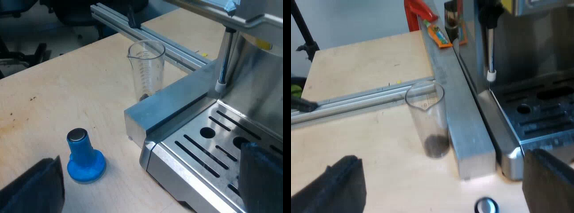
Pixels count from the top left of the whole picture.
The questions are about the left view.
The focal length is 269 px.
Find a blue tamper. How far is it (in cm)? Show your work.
Position in the image: (84, 156)
Edge pixels: (69, 155), (103, 154)
Apparent size = √((103 - 69)² + (155 - 154)²) = 34 px
True size ≈ 4.4 cm
Distance = focal length · true size / apparent size = 269 · 4.4 / 34 = 34.8 cm
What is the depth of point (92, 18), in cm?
126.1
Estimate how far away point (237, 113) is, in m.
0.359
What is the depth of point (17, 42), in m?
2.087
